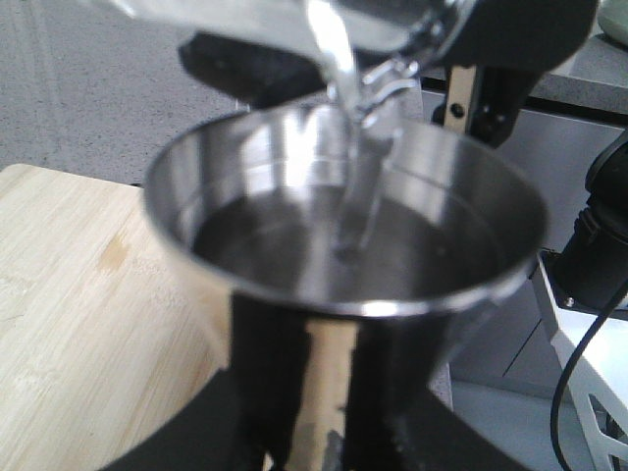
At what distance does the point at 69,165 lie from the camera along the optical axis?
0.381m

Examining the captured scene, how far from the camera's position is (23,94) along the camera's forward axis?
17.82 inches

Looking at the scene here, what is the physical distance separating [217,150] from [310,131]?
23mm

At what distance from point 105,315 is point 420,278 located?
197 millimetres

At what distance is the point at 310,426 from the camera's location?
69 millimetres

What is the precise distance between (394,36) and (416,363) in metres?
0.047

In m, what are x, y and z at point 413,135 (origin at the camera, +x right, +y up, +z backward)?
(0.022, 0.017, -0.106)

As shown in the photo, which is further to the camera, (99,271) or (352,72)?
(99,271)

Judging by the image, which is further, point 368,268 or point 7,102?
point 7,102

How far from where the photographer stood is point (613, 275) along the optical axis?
17.09 inches

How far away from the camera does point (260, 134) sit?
0.108 m

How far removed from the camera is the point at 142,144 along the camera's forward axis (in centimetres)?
41.8

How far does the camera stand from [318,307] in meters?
0.052

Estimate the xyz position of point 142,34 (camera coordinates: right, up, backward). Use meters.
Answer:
(-0.214, 0.225, -0.606)

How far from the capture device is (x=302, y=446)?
0.073m

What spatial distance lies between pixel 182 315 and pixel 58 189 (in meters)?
0.139

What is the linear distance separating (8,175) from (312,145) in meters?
0.298

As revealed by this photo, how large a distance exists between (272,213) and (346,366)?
0.069 m

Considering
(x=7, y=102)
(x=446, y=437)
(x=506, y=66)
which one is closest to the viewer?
(x=446, y=437)

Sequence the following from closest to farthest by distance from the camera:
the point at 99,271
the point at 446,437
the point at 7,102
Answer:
the point at 446,437, the point at 99,271, the point at 7,102

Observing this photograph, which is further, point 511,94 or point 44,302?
point 44,302

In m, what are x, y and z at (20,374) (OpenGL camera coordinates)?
(-0.135, -0.073, -0.224)

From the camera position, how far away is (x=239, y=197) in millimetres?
114
